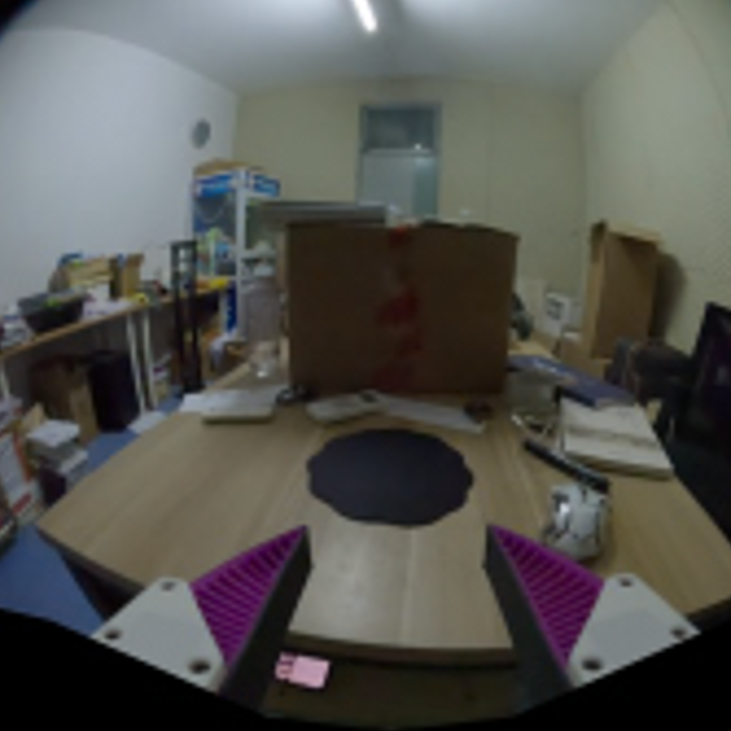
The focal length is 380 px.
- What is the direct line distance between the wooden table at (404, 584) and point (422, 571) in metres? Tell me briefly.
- The real-world distance between the wooden table at (404, 584) and point (422, 571) is approximately 0.02 m.
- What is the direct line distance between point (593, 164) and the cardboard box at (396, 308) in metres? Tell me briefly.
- The real-world distance between point (593, 164) and the cardboard box at (396, 308) is approximately 3.63 m.
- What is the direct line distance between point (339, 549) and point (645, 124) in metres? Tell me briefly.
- The real-world distance between point (339, 549) and point (645, 124) is approximately 3.03 m.
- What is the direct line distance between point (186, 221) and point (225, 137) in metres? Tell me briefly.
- The real-world distance between point (186, 221) and point (225, 137) is approximately 1.26 m.
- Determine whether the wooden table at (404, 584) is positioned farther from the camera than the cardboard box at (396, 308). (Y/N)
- N.
